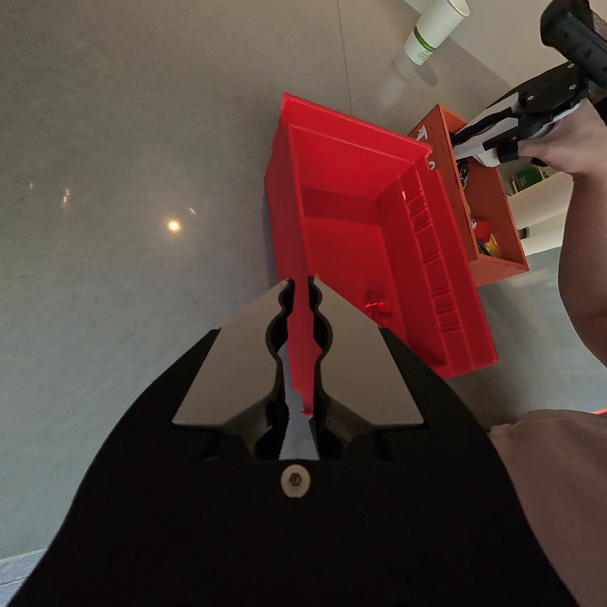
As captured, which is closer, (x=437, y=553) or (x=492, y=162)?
(x=437, y=553)

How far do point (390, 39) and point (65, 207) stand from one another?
0.767 m

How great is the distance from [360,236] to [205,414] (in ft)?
1.162

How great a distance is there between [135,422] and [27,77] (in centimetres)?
37.4

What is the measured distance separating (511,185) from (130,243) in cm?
88.9

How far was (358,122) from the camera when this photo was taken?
28.1 centimetres

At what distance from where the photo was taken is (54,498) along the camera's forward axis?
0.179m

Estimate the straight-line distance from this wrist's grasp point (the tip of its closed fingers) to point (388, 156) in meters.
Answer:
0.277

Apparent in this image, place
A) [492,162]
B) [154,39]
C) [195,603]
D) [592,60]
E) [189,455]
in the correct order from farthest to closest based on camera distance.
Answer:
1. [492,162]
2. [154,39]
3. [592,60]
4. [189,455]
5. [195,603]

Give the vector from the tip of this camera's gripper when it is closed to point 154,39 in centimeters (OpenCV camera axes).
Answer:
(-18.4, -31.1, 16.2)

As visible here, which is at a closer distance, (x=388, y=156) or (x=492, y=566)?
(x=492, y=566)

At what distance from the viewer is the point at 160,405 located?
0.069 metres

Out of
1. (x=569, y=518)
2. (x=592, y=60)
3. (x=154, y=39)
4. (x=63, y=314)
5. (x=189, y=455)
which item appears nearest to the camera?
(x=189, y=455)

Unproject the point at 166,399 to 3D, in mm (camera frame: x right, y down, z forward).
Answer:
(-38, 27, 71)

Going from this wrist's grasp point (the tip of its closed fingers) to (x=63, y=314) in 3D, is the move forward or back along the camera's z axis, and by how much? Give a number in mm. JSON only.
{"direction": "forward", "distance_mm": 55}

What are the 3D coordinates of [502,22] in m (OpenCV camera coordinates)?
(0.577, -0.814, 0.737)

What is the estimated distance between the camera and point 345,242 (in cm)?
36.1

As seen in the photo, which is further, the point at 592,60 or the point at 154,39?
the point at 154,39

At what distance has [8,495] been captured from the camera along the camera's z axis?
0.560 feet

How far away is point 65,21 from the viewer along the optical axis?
0.272 m

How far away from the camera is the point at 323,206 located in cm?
36.1

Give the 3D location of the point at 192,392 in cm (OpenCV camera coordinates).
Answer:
(-3.2, 2.5, 7.2)

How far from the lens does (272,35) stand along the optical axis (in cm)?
41.4

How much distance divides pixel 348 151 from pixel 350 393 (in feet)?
1.080

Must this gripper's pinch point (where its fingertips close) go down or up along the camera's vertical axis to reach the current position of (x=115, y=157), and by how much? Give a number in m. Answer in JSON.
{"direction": "up", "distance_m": 0.134}

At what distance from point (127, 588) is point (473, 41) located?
1259mm

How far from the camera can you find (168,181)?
0.276m
